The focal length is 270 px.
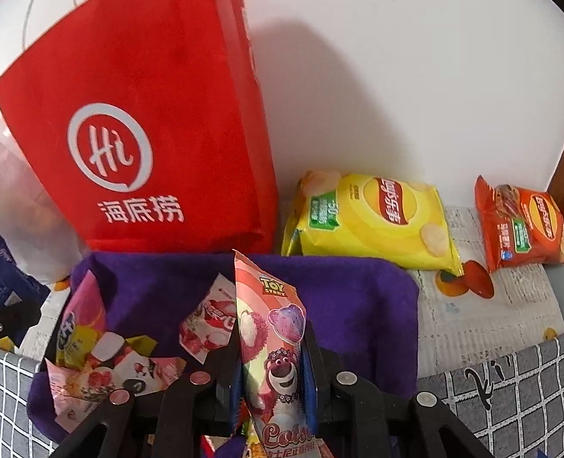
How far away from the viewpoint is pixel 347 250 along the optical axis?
234 mm

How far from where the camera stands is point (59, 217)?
24.5cm

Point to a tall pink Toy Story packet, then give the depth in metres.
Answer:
[268,337], 0.092 metres

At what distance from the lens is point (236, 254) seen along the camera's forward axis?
0.117 metres

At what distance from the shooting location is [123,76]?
0.123 metres

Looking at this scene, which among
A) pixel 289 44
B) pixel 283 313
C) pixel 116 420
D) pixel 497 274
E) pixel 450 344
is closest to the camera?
pixel 116 420

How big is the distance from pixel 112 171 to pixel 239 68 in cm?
12.8

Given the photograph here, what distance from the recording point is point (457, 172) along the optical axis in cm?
29.0

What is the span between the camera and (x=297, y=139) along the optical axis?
0.941 feet

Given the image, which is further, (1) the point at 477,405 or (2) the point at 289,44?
(2) the point at 289,44

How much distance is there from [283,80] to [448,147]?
210 mm

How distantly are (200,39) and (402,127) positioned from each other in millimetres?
236

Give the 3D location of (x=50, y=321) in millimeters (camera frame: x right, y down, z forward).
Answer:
(-300, 108, 229)

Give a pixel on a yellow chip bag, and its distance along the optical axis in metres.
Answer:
(371, 217), 0.246 metres

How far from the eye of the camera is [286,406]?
0.264 ft

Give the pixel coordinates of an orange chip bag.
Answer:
[522, 225]

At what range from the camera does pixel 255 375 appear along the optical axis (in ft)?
0.277

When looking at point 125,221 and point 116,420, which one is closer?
point 116,420

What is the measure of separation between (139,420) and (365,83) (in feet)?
1.005

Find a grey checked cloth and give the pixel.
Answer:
(526,397)

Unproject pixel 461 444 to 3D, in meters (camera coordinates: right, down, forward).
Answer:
(0.050, 0.055, 0.040)
